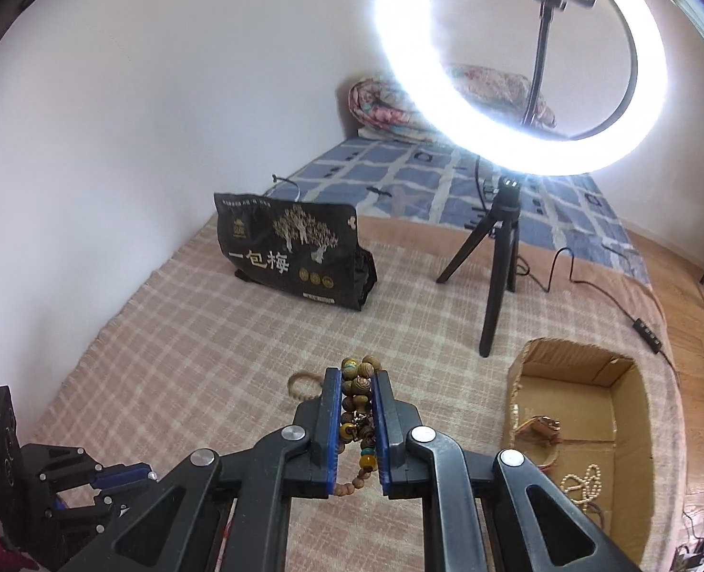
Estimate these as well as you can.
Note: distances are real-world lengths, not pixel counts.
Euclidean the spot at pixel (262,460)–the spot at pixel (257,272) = 15.5 inches.
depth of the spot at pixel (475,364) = 12.5 inches.
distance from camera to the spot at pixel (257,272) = 17.1 inches.
